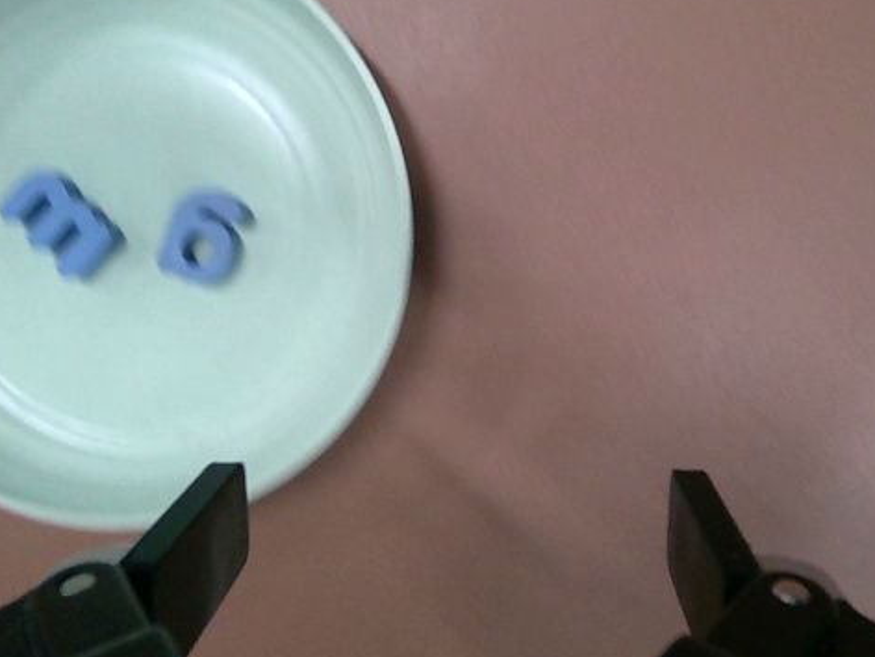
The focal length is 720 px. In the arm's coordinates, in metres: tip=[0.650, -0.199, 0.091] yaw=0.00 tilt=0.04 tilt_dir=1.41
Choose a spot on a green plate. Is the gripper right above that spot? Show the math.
Green plate: pixel (128, 78)
Spot straight below the gripper: (474, 392)
Offset right in the image: about -0.119 m
Offset up in the image: about 0.114 m
Image right, in the arm's axes = (cos(yaw), sin(yaw)) = (cos(0.00), sin(0.00)) = (1.000, 0.000)
Image up, in the arm's axes = (-sin(yaw), cos(yaw)) = (0.000, 1.000)
Move = offset right * image right + offset up * image up = -0.119 * (1.000, 0.000) + 0.114 * (0.000, 1.000) = (-0.119, 0.114) m
New position = tip + move = (0.650, -0.199) + (-0.119, 0.114) = (0.531, -0.085) m
Length of the move = sqrt((-0.119)^2 + 0.114^2) = 0.165 m
Lined up (within 0.02 m)? 0.165 >= 0.02, so no
